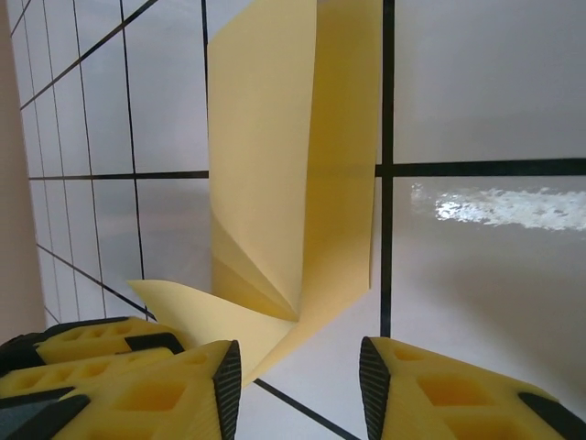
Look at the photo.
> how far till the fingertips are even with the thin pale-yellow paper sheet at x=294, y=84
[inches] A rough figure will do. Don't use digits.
three inches
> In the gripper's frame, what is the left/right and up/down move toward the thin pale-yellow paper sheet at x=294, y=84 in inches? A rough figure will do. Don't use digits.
left by zero inches, up by two inches
